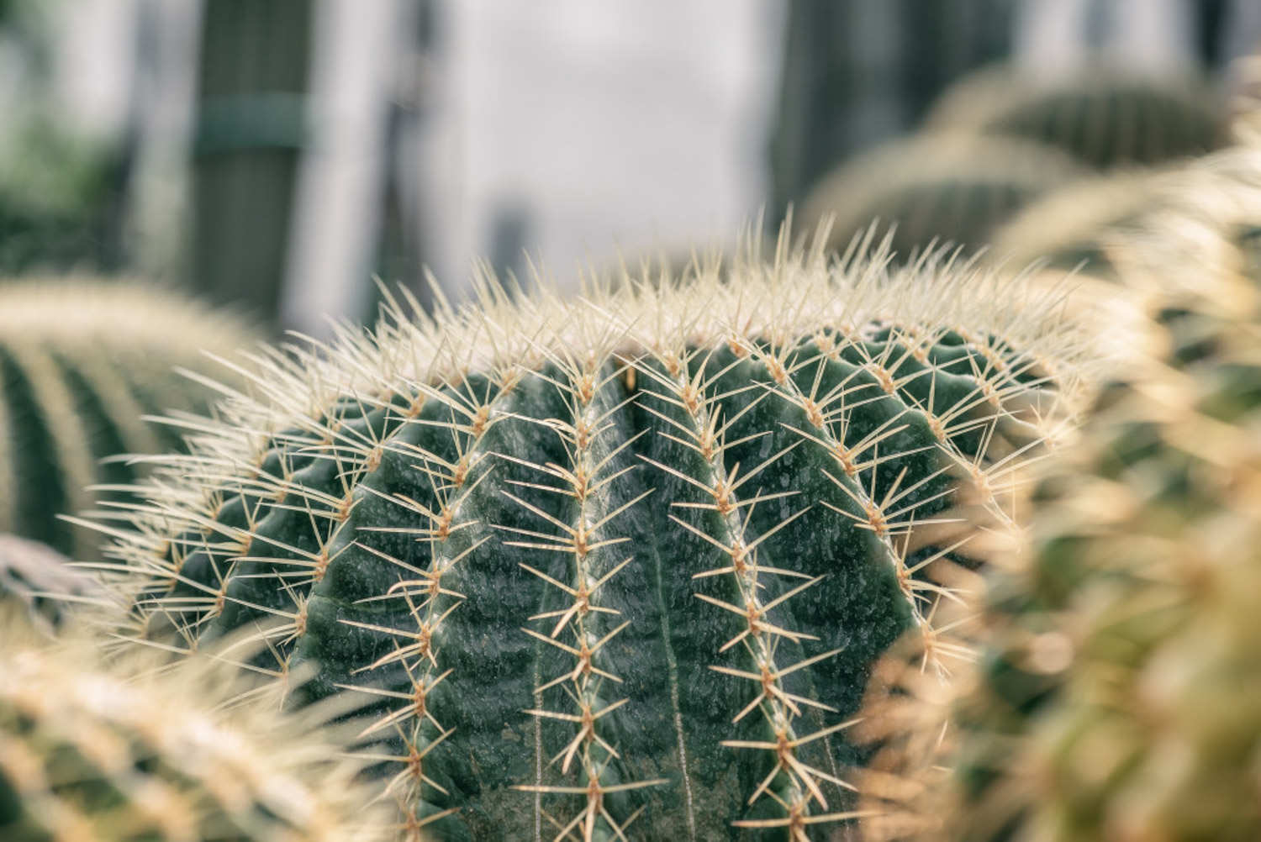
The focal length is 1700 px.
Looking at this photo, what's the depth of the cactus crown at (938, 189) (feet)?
6.8
